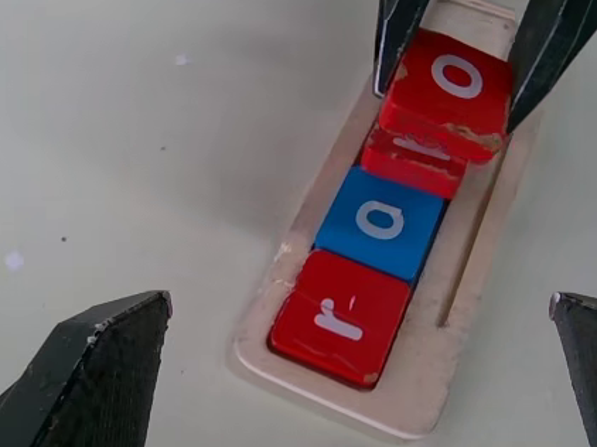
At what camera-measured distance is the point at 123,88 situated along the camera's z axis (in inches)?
8.33

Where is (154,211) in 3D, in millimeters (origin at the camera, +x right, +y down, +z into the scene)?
(-47, -4, 186)

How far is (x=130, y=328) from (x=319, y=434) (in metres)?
0.081

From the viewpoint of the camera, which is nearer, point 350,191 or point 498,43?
point 350,191

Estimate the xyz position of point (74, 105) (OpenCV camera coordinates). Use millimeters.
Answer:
(-81, -43, 208)

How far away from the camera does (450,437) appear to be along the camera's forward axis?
14.6 centimetres

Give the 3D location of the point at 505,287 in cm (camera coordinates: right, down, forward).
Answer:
(6.3, 2.0, 16.8)

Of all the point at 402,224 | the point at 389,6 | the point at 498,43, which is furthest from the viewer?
the point at 498,43

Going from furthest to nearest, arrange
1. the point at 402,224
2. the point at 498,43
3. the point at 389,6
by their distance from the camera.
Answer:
the point at 498,43
the point at 402,224
the point at 389,6

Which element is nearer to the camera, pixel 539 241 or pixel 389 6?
pixel 389 6

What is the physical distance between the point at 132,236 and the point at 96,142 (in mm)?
42

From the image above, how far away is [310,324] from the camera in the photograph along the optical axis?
0.152m

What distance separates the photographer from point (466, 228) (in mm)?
175

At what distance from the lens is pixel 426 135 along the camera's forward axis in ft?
0.479

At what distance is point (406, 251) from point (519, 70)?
0.190 feet

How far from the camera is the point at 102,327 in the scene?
7.7 cm

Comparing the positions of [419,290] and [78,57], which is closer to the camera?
[419,290]

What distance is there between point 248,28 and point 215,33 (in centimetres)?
1.3

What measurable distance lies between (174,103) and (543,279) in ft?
0.461

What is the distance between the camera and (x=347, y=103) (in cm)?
20.6

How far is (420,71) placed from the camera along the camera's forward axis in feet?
0.483

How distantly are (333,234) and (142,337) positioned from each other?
3.43 inches

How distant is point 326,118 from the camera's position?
20.4cm
